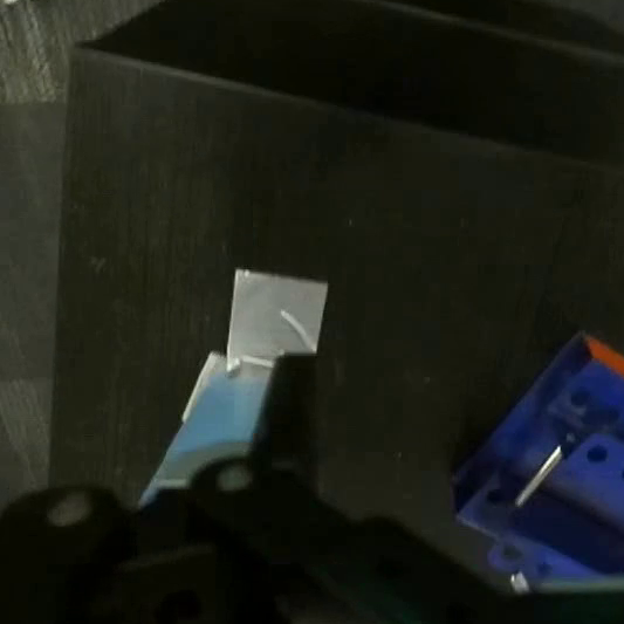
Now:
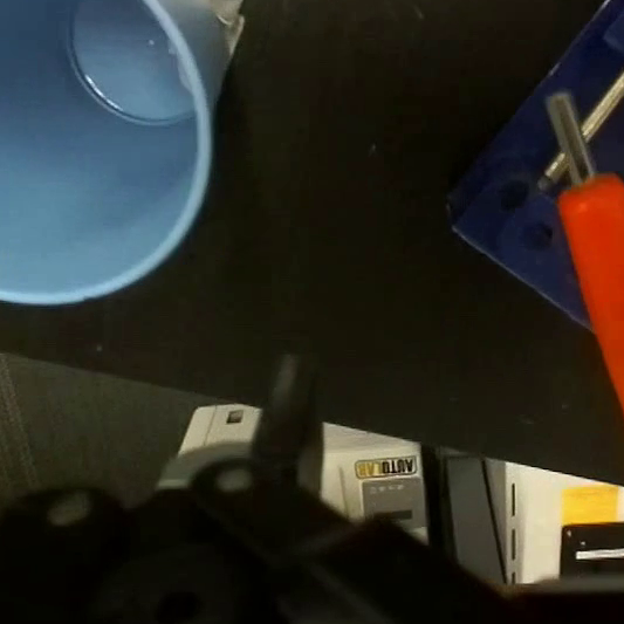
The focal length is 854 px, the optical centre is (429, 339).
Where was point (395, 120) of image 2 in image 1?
[413, 434]
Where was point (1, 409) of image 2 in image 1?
[48, 482]
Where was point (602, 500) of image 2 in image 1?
hidden
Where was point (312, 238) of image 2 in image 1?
[359, 505]
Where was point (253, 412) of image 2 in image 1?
hidden
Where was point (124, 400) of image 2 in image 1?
hidden
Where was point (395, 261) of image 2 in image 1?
[417, 515]
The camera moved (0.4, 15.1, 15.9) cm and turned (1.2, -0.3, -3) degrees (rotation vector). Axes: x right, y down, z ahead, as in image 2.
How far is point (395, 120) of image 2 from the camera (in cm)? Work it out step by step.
Match in image 1: (413, 434)
Lens distortion: small
Corrected for the turn = (413, 434) rotated by (-1.2, 0.3, 3) degrees = (412, 451)
Disparity in y = 451 − 120 = 331 px
Pixels from centre = 451 − 339 = 112 px
Depth = (focal length × move down − pixels from centre × move ahead) / disparity = (854 × 15.1 − 112 × 15.9) / 331 = (12895.4 − 1780.8) / 331 = 11114.6 / 331 = 33.6 cm
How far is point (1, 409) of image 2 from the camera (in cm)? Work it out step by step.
Match in image 1: (48, 482)
Lens distortion: small
Corrected for the turn = (48, 482) rotated by (-1.2, 0.3, 3) degrees = (45, 480)
Disparity in y = 480 − 409 = 71 px
Pixels from centre = 480 − 339 = 141 px
Depth = (focal length × move down − pixels from centre × move ahead) / disparity = (854 × 15.1 − 141 × 15.9) / 71 = (12895.4 − 2241.9) / 71 = 10653.5 / 71 = 150.0 cm
